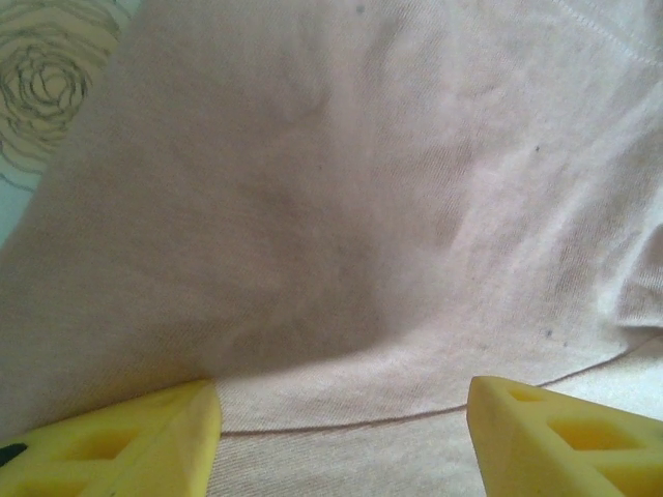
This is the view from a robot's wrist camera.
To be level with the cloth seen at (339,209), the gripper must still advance 3.2 centimetres.
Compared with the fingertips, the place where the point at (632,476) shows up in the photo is lower.
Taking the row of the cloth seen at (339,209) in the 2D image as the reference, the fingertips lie below it.
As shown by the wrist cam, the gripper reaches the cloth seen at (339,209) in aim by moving up.
